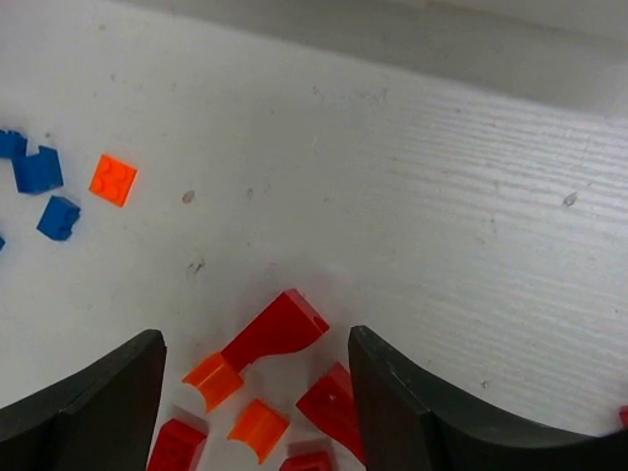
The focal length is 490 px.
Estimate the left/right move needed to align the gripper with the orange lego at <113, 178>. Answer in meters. Left by 0.057 m.
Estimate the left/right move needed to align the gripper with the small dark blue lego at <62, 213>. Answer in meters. Left by 0.079 m.
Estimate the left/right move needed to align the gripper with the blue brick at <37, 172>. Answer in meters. Left by 0.091 m.
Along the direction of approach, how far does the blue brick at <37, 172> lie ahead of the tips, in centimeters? Roughly 7.8 cm.
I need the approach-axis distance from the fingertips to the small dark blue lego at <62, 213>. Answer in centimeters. Roughly 6.3 cm.
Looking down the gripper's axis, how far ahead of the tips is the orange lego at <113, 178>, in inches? Roughly 2.8 in.
